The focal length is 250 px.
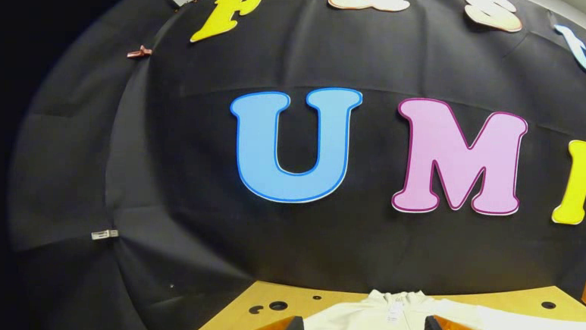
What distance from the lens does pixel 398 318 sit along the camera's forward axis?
1.524ft

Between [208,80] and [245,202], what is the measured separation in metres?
0.446

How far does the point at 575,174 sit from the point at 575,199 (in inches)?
3.36

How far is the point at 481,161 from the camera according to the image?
0.451m

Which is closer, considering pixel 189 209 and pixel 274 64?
pixel 274 64

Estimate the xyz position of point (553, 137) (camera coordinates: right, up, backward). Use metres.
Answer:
(0.678, 0.145, -0.375)

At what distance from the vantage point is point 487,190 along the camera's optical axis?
445 millimetres

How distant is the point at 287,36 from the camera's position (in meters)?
0.623

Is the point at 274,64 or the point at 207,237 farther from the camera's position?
the point at 207,237

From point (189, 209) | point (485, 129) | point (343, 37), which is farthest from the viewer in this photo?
point (189, 209)

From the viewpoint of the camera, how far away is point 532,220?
0.394 metres

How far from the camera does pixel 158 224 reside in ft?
2.431

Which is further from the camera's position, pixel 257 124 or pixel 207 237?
pixel 207 237

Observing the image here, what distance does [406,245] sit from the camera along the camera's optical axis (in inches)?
21.34

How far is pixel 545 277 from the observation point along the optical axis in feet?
1.216

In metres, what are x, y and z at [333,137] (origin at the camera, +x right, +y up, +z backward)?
(0.091, 0.074, -0.566)

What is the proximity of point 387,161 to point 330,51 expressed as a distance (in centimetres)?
36.9

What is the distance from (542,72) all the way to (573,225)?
0.557 m

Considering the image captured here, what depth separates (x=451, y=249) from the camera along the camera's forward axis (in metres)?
0.496

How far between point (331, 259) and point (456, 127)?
52.6 centimetres

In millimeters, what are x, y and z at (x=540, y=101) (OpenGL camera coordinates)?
(636, 263, -393)

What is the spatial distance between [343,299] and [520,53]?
1.027 meters

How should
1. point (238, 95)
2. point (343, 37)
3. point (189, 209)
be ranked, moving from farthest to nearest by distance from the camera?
point (189, 209), point (238, 95), point (343, 37)
